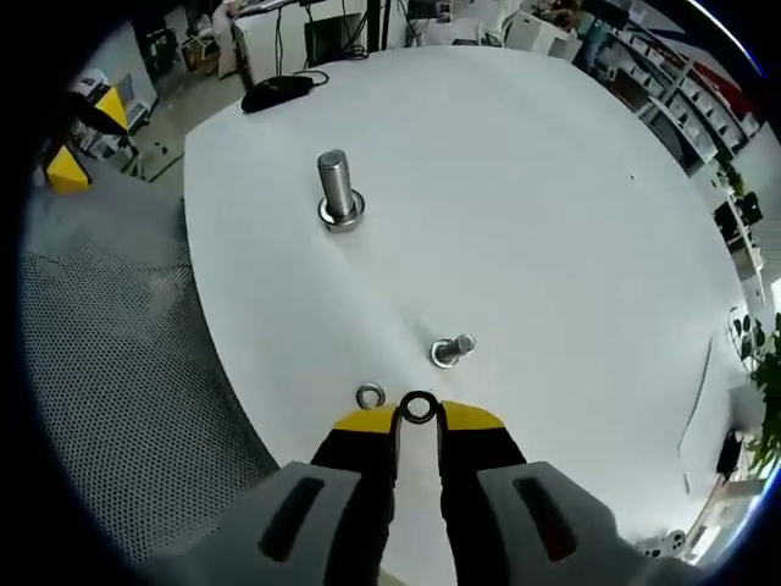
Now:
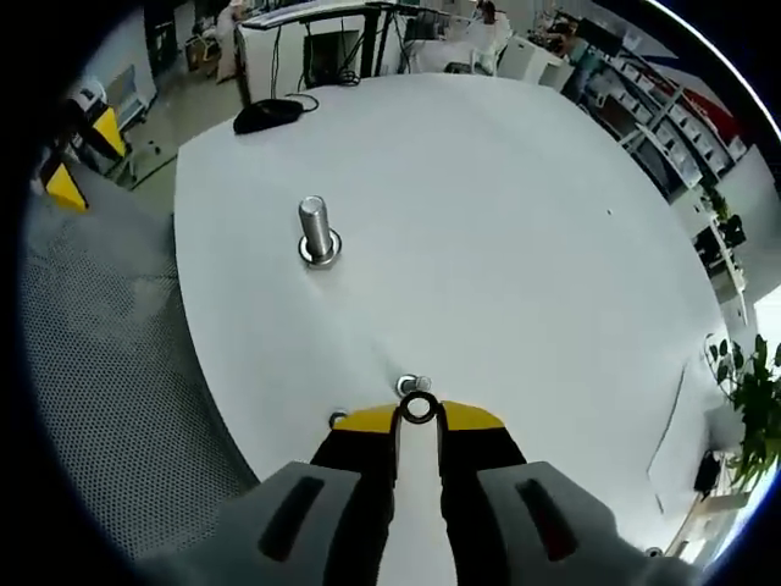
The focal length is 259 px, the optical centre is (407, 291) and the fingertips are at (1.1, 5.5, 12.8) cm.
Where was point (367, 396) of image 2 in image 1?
[396, 367]
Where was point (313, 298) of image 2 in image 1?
[334, 262]
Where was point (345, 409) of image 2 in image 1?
[374, 382]
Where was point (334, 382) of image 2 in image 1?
[360, 354]
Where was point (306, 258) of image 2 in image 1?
[327, 220]
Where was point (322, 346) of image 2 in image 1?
[346, 313]
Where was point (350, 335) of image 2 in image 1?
[377, 299]
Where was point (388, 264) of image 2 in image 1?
[414, 224]
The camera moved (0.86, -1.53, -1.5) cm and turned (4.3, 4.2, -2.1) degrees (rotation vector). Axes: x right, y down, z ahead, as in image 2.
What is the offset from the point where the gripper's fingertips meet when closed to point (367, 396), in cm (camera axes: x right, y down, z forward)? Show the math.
Match in image 1: (396, 367)
Lens distortion: small
Corrected for the turn = (396, 367) rotated by (-4.3, -4.2, 2.1) degrees = (373, 388)
Disparity in y = 388 - 396 = -8 px, too small to triangulate
Estimated depth ≈ 17.8 cm
Right of the camera ≈ -3.0 cm
Down from the camera ≈ 7.8 cm
From the fingertips = (right, down, depth) - fingertips = (-3.0, 7.8, 17.8) - (1.1, 5.5, 12.8) = (-4.1, 2.3, 5.0) cm
Is that point where the fingertips would close? no
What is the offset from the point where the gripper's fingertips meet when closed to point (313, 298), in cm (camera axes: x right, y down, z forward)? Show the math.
Match in image 1: (334, 262)
Lens distortion: too large to triangulate
Estimated depth ≈ 20.0 cm
Right of the camera ≈ -7.7 cm
Down from the camera ≈ 0.6 cm
From the fingertips = (right, down, depth) - fingertips = (-7.7, 0.6, 20.0) - (1.1, 5.5, 12.8) = (-8.8, -4.9, 7.2) cm
Is that point where the fingertips would close? no
